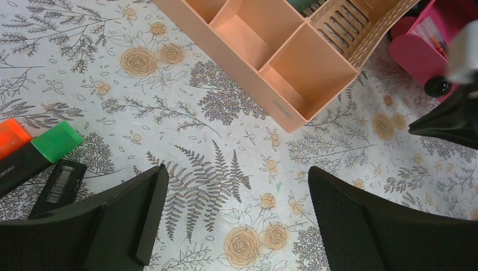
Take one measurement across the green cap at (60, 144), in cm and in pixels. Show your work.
Actual span ≈ 2.7 cm
Opposite edges: (49, 129), (67, 154)
Span in pixels = √((67 − 49)² + (154 − 129)²) = 31 px
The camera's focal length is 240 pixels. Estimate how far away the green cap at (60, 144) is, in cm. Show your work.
Distance = focal length × actual span / span in pixels = 240 × 2.7 / 31 = 20.9 cm
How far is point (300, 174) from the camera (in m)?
0.306
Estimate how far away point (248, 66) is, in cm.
28.0
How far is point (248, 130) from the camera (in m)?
0.301
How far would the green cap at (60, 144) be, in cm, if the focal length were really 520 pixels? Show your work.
Distance = focal length × actual span / span in pixels = 520 × 2.7 / 31 = 45.3 cm
